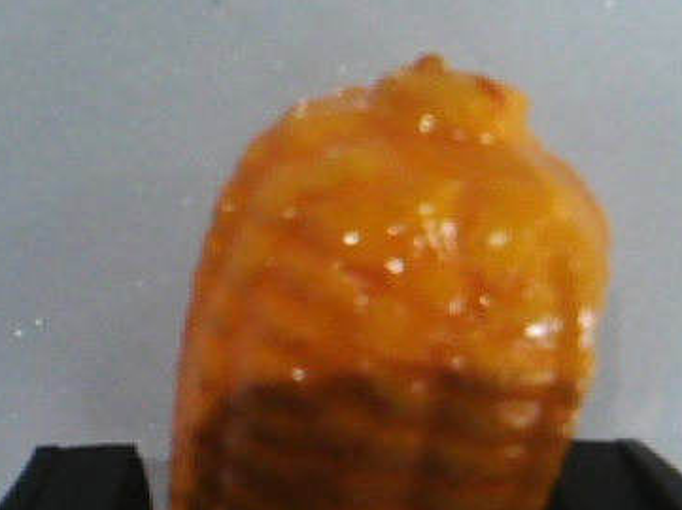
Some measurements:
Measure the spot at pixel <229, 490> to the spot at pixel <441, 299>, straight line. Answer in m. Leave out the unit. 0.029
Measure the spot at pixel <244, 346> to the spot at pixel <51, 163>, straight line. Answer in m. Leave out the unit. 0.051
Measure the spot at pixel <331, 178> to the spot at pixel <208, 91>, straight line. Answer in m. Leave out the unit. 0.040
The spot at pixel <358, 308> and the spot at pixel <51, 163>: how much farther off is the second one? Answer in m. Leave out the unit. 0.040
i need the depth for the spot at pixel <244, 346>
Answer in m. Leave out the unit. 0.088
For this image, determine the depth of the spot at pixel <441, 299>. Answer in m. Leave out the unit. 0.085
